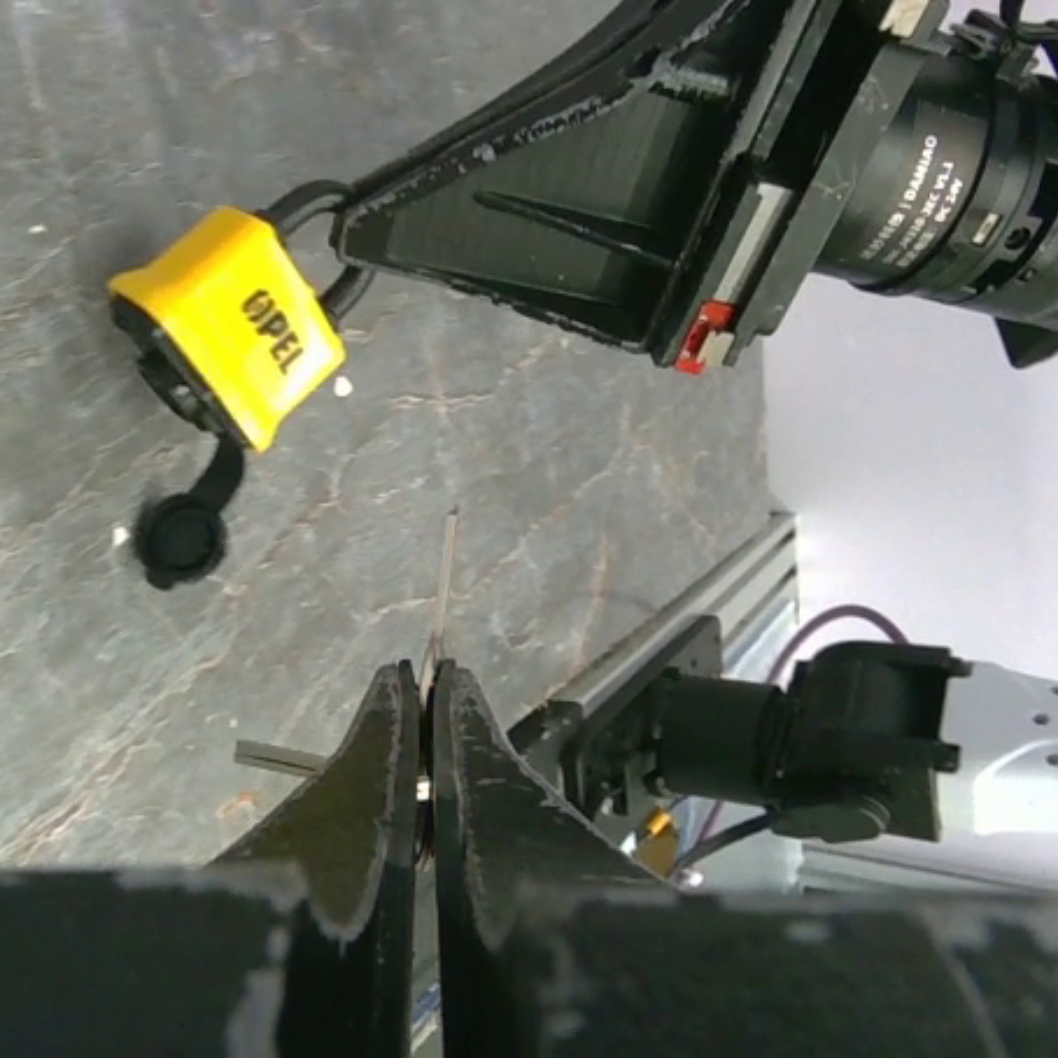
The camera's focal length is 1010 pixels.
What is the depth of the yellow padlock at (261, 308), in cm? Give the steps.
Actual size: about 4.5 cm
Endpoints: (204, 220), (314, 388)
Apparent size = sqrt((314 - 204)^2 + (388 - 220)^2) = 201 px
Distance from the camera = focal length * actual size / apparent size = 1010 * 4.5 / 201 = 22.6 cm
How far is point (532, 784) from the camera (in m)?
0.100
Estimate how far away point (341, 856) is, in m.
0.081
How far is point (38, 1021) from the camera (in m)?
0.030
